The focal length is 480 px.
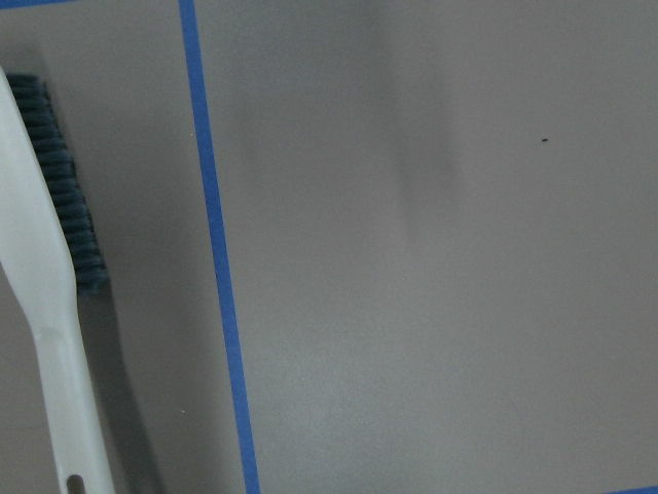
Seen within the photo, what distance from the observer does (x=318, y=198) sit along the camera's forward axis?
0.327m

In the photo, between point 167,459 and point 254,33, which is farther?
point 167,459

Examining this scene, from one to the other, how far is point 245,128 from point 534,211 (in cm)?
20.8

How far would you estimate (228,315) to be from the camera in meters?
0.331

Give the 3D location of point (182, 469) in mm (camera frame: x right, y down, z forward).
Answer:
(-105, 160, 339)

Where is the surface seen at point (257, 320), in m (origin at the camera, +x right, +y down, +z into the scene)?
(-0.051, 0.053, 0.332)

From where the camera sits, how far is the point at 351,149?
0.325 metres

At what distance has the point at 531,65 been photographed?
32.5cm

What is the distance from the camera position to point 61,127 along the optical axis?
31.7 centimetres

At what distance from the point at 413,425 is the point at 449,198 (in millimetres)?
165

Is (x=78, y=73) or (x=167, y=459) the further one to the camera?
(x=167, y=459)

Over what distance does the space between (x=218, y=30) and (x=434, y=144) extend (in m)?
0.164

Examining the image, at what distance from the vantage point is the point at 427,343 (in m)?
0.338

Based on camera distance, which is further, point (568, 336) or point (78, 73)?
point (568, 336)

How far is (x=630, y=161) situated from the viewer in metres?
0.333

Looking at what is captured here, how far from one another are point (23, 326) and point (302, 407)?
201mm

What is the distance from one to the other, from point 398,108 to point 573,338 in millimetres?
206

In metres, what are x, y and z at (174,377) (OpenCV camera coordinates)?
(-0.109, 0.092, 0.333)

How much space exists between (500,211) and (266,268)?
0.167m

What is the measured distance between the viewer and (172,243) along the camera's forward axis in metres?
0.326

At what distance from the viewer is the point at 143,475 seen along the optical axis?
33.8cm
